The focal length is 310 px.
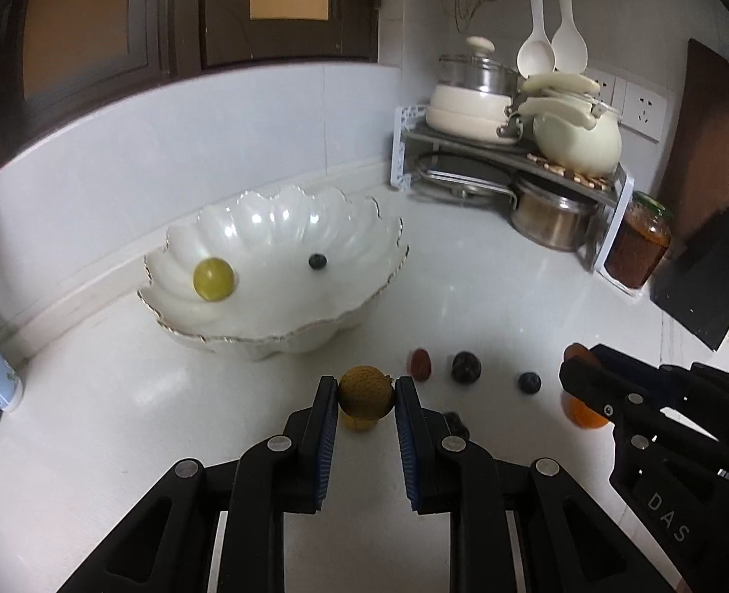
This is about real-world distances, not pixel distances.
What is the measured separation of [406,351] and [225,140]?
0.361m

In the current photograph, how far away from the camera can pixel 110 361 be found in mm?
255

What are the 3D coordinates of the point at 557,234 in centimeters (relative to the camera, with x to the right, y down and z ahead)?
(30.7, -10.1, 42.0)

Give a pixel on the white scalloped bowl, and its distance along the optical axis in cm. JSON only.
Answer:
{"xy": [349, 246], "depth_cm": 37.6}

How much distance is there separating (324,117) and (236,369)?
1.340ft

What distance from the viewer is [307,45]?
40.3 cm

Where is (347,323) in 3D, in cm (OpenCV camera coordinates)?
(-1.4, 2.3, 25.8)

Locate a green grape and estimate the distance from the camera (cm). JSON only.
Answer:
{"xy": [213, 279], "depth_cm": 30.1}

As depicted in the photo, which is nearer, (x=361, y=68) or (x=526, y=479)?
(x=526, y=479)

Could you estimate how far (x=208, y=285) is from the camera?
30.0 cm

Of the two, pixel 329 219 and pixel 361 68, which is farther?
pixel 361 68

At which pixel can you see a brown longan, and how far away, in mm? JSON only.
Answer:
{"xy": [366, 390], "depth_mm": 111}

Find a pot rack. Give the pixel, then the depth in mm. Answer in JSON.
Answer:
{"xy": [511, 155], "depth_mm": 405}

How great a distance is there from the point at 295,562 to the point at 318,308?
0.234 m

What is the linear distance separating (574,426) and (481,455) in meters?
0.228

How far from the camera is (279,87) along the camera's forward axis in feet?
1.201

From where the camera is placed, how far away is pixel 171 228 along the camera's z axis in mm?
320

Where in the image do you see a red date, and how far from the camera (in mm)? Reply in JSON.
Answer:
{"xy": [420, 363], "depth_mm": 258}

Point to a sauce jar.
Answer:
(638, 246)

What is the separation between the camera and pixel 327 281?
347 mm

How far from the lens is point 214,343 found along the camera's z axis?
0.202 metres

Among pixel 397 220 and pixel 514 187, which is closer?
pixel 397 220

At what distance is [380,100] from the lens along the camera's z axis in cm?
50.0
